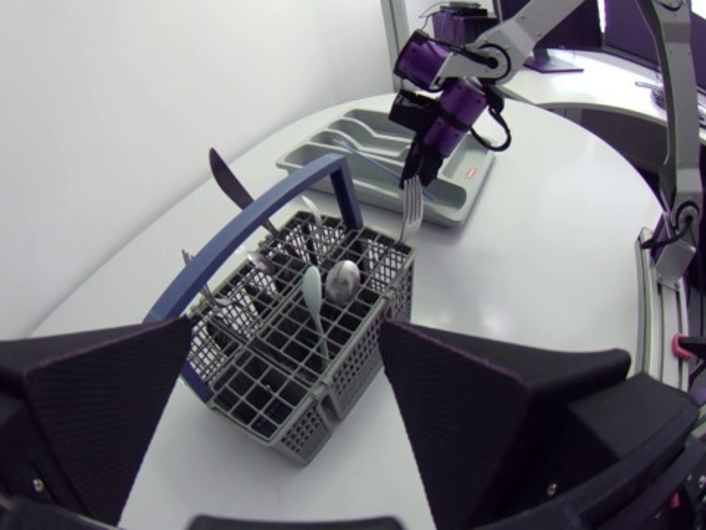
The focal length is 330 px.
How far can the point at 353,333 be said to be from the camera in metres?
0.255

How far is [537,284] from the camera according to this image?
405mm

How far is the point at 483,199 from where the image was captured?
1.762ft

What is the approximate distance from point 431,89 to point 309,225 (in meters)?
0.232

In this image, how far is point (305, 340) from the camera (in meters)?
0.263

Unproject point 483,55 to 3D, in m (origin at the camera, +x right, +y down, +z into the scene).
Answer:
(0.163, -0.234, 0.311)

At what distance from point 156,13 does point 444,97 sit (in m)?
0.595

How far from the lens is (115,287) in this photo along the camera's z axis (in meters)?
0.491

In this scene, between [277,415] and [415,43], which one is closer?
[277,415]

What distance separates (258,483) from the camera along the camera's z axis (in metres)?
0.276

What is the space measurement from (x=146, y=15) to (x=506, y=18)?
1164 millimetres

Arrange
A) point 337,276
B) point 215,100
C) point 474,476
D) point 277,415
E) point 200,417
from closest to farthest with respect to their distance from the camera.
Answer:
1. point 474,476
2. point 277,415
3. point 337,276
4. point 200,417
5. point 215,100

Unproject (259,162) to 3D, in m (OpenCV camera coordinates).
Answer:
(-0.213, -0.237, 0.725)

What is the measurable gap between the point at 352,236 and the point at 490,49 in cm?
27.6

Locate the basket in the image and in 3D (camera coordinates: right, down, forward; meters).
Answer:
(309,370), at (-0.030, 0.078, 0.236)

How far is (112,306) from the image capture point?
0.459 metres

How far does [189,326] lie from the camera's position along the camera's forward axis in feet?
0.324

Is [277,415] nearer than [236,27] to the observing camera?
Yes
